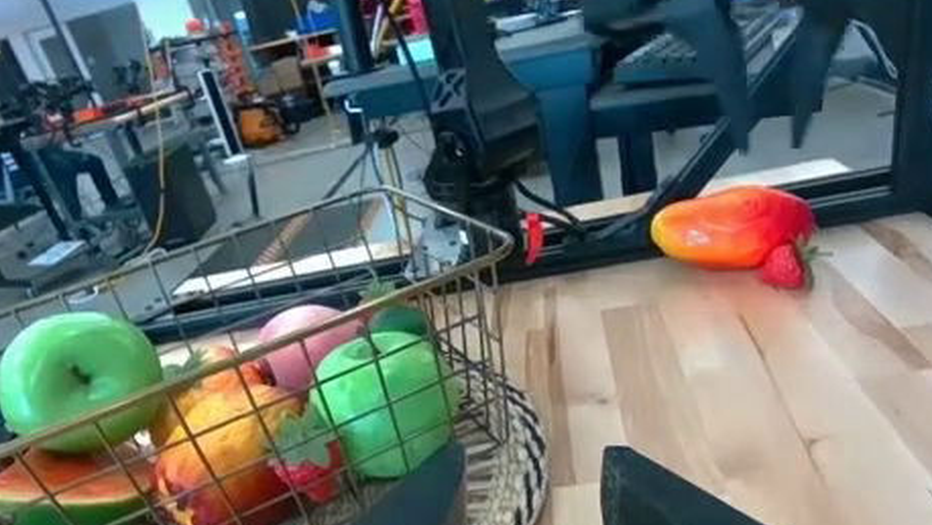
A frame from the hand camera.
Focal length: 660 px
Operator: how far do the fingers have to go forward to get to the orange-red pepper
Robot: 40.6 cm.
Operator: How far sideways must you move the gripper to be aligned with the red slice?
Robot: Left by 20.8 cm.
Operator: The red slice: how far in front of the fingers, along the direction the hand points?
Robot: 16.1 cm.
